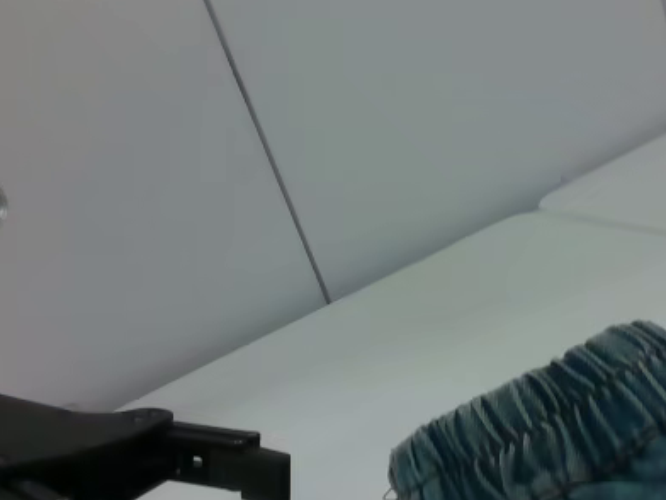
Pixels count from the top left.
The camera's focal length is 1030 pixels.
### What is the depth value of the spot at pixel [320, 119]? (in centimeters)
Roughly 83.8 centimeters from the viewpoint.

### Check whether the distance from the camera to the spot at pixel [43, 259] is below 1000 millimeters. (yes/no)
Yes

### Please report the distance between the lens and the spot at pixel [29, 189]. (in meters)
Roughly 0.771 meters from the viewpoint.

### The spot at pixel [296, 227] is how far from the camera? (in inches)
Roughly 33.5 inches.

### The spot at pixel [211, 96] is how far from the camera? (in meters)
Roughly 0.804 meters.

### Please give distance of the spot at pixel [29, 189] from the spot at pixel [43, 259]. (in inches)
2.1 inches or so.

